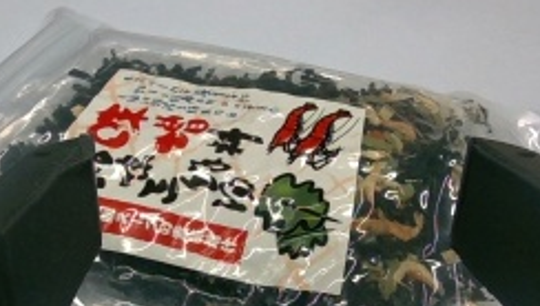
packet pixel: <244, 222>
